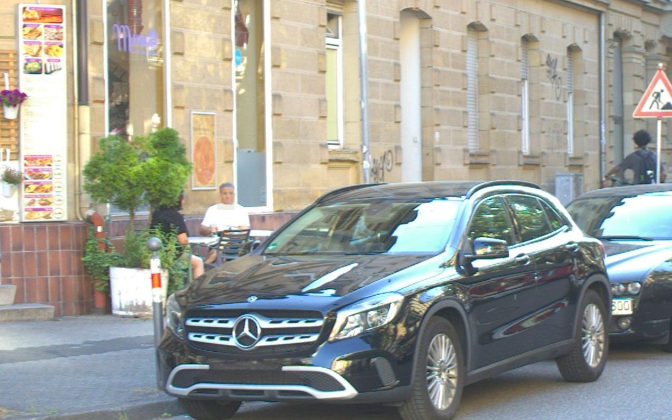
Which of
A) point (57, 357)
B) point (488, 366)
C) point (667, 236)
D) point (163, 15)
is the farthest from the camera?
point (163, 15)

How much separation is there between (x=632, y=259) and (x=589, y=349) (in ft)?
8.47

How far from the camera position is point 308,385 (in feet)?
38.4

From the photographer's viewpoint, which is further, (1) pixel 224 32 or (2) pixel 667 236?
(1) pixel 224 32

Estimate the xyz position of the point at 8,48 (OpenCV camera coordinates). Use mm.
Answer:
(-3173, -1549, 19092)

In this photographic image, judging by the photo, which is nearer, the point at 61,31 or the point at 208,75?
the point at 61,31

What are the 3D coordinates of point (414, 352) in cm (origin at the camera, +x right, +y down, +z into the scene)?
(46, 84, 1166)

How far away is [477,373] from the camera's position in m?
12.3

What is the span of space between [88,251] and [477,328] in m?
7.72

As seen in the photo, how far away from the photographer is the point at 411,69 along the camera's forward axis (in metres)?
27.9

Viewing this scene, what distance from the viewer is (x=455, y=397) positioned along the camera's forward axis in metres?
12.1

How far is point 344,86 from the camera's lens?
2630 centimetres

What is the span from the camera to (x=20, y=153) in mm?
19068

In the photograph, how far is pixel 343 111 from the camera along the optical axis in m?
25.7

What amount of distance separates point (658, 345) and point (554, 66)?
18.5m

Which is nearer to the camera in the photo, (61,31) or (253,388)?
(253,388)

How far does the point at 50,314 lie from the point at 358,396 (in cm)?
770

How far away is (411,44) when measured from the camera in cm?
2800

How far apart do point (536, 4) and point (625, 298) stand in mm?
19198

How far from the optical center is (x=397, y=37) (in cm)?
2740

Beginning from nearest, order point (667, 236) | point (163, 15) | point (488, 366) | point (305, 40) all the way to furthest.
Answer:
point (488, 366) < point (667, 236) < point (163, 15) < point (305, 40)

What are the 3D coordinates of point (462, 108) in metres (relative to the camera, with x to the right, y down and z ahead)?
(1.93, -1.55, 29.99)

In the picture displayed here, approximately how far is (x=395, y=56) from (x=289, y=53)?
3.60m
